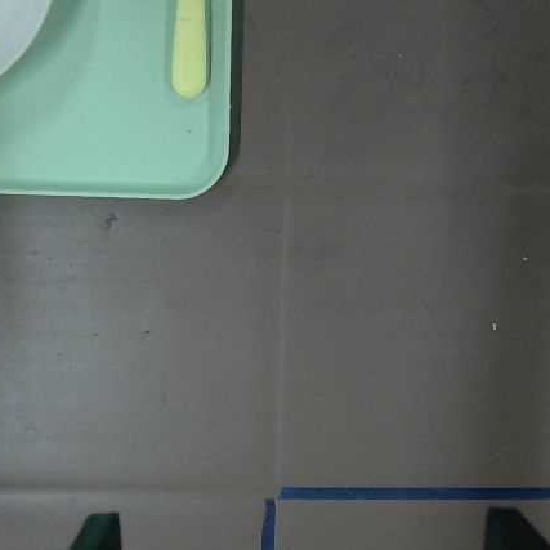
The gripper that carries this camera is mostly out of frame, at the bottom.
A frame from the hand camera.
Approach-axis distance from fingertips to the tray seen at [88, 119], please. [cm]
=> Around 25 cm
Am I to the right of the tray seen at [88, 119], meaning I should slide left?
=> Yes
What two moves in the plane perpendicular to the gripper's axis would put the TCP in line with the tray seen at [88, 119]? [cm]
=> 12 cm left; 16 cm up
